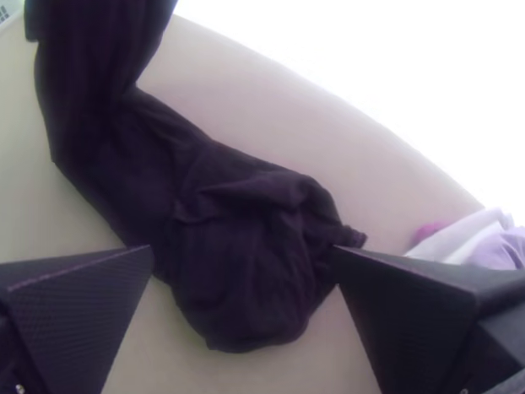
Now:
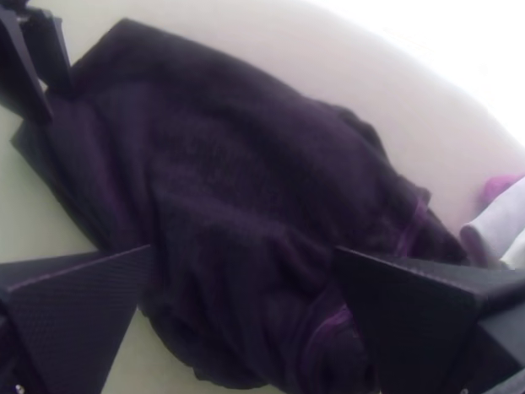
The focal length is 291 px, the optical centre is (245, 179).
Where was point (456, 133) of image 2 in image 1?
[400, 190]
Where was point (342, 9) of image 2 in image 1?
[324, 84]
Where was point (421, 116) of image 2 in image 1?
[372, 177]
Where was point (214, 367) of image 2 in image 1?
[219, 334]
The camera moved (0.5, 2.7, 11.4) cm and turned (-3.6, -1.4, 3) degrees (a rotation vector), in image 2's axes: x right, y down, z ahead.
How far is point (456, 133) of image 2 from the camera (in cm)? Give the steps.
Match in image 1: (400, 190)
Lens distortion: too large to triangulate
Depth by eye ~ 23.5 cm
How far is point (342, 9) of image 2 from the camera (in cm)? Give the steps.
Match in image 1: (324, 84)
Lens distortion: too large to triangulate
Depth by eye ~ 29.4 cm
